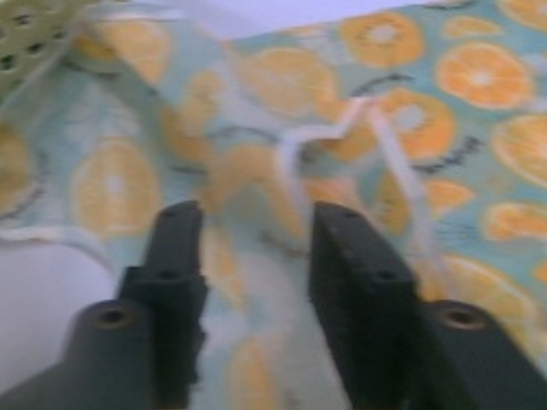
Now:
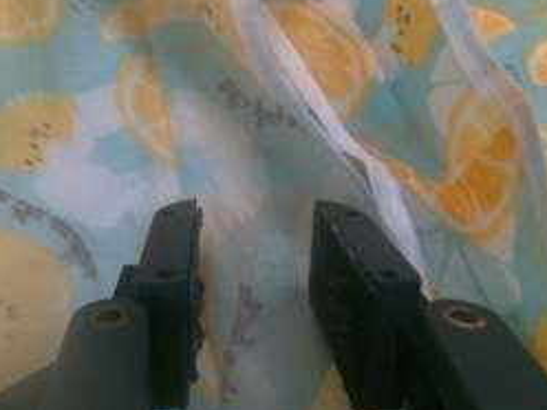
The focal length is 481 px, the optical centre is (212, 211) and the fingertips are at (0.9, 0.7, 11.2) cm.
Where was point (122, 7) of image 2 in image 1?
[196, 191]
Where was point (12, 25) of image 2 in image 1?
[135, 220]
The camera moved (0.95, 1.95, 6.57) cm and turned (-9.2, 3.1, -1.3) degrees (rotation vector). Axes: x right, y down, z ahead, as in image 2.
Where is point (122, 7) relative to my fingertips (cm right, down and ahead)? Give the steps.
Same point in image 1: (196, 191)
Lens distortion: small
Without the rotation = (196, 191) rotated by (9.2, -3.1, 1.3) degrees = (171, 112)
Parallax in y = 112 - 7 = 105 px
Pixels from centre = 112 - 211 = -99 px
Depth = (focal length × move down - pixels from centre × move ahead) / parallax = (481 × 1.95 - (-99) × 6.57) / 105 = (937.95 - (-650.43)) / 105 = 1588.38 / 105 = 15.1 cm
Right of the camera = (x - centre x) × depth / focal length = (122 - 212) × 15.1 / 481 = -2.8 cm
Down from the camera = (y - centre y) × depth / focal length = (7 - 211) × 15.1 / 481 = -6.4 cm
From the fingertips = (right, down, depth) - fingertips = (-2.8, -6.4, 15.1) - (0.9, 0.7, 11.2) = (-3.7, -7.1, 3.9) cm
Between the fingers? no
